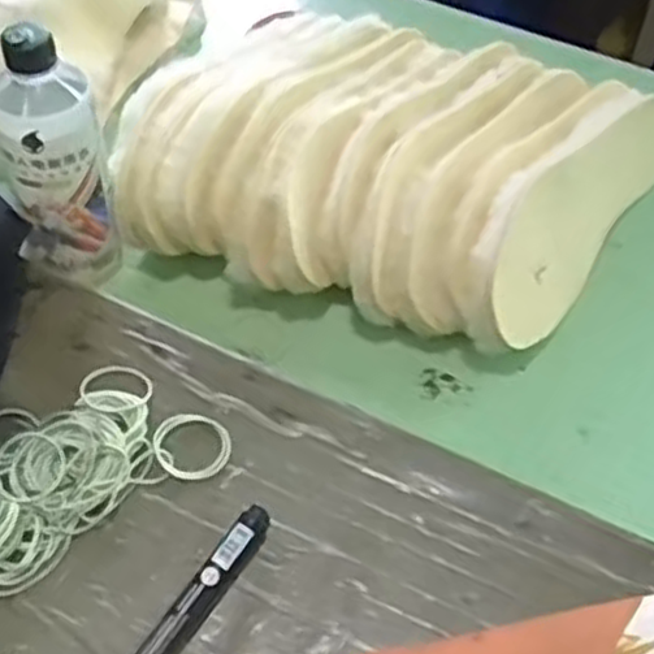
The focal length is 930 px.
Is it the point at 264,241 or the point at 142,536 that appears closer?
the point at 142,536

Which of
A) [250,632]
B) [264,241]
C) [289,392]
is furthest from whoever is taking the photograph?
[264,241]

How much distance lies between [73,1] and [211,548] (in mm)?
495

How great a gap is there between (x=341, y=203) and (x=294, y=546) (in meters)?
0.248

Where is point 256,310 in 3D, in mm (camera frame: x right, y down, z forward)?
(-49, -12, 646)

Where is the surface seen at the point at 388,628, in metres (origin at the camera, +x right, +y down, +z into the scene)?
(0.031, 0.155, 0.473)

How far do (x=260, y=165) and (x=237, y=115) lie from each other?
4.4 cm

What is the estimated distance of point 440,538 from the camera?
19.68 inches

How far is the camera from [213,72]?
69.6cm

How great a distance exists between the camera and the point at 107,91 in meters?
0.769

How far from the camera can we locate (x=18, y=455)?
1.686 feet

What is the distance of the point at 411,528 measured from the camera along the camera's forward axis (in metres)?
0.503

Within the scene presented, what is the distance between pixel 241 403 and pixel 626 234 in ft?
1.094

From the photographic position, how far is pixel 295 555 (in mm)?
496

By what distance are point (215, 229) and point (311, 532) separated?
23.5 centimetres

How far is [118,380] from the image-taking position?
1.808ft

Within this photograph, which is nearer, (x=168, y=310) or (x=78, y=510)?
(x=78, y=510)

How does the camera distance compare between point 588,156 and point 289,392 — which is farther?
point 588,156

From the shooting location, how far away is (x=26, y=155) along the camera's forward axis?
22.27 inches

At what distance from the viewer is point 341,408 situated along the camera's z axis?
1.792ft

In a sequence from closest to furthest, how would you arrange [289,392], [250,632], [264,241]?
[250,632], [289,392], [264,241]

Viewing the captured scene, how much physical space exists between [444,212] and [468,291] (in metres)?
0.057

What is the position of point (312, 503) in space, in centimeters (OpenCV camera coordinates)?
(-0.8, 9.8, 51.1)
